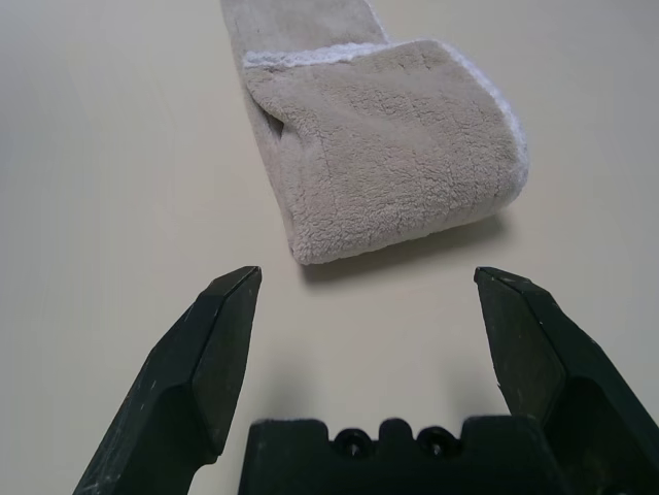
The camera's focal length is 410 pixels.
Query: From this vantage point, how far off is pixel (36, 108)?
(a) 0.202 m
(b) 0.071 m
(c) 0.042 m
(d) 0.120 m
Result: a
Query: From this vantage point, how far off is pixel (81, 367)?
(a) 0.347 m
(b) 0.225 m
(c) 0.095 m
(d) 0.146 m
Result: d
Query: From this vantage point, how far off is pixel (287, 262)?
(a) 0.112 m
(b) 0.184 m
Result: b
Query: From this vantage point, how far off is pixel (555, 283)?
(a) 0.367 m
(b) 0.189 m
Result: b
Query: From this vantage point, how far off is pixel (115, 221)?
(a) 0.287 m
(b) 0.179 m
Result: b
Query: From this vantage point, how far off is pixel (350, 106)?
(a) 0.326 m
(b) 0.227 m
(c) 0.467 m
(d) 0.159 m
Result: d
